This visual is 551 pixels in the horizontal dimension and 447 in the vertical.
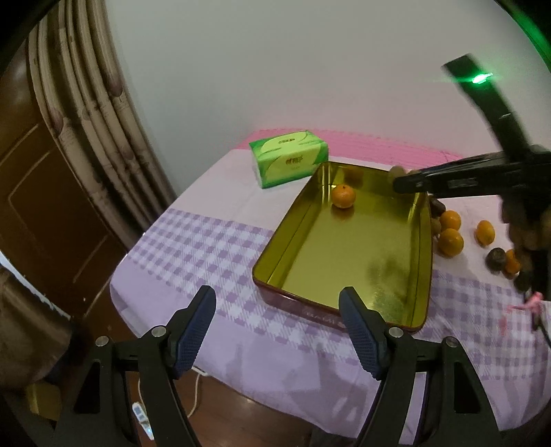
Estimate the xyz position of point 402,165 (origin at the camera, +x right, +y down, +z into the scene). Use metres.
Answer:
(0.268, -0.145, 0.379)

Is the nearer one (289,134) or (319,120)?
(289,134)

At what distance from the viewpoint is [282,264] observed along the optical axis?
261 millimetres

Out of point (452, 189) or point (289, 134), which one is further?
point (289, 134)

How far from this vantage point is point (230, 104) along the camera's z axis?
1.940 ft

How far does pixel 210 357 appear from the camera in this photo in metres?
0.194

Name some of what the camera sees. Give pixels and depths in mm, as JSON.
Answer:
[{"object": "green tissue pack", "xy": [288, 158], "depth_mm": 354}, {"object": "gold tin tray", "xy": [293, 226], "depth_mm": 279}, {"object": "purple checked cloth", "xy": [193, 248], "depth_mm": 308}, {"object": "single orange", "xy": [343, 196], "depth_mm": 299}]

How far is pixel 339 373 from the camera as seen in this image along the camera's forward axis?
0.164 m

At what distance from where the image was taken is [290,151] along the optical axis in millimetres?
350

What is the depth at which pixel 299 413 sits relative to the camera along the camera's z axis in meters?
0.143

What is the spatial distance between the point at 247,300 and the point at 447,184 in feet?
0.754

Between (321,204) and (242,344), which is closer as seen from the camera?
(242,344)

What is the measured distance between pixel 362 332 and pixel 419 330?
0.368 ft

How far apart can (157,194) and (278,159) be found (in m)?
0.973

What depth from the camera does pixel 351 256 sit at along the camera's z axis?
0.255 meters

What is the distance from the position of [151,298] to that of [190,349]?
0.238 m

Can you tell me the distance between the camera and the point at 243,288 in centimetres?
24.9

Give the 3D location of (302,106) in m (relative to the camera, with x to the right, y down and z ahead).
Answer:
(0.072, -0.356, 0.514)
